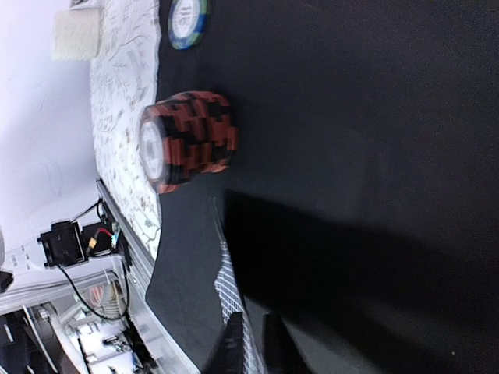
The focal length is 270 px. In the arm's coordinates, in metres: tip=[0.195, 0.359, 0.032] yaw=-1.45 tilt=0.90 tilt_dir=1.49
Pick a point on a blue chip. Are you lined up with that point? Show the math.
Blue chip: at (188, 17)
Where the gripper would land if it went straight down: (293, 297)
Error right in the picture ≈ -0.073 m
Error up in the picture ≈ 0.131 m
Picture right, in the arm's axes = (cos(yaw), sin(yaw)) = (cos(-1.45), sin(-1.45)) = (0.121, -0.993)
Picture up, in the arm's axes = (-sin(yaw), cos(yaw)) = (0.993, 0.121)
Move = error right × picture right + error up × picture up = -0.073 × (0.121, -0.993) + 0.131 × (0.993, 0.121) = (0.121, 0.088) m
Target = tip + move = (0.195, 0.359) + (0.121, 0.088) = (0.316, 0.447) m
Length of the move = √(0.121² + 0.088²) = 0.150 m
Lined up (within 0.02 m)? 0.150 ≥ 0.02, so no
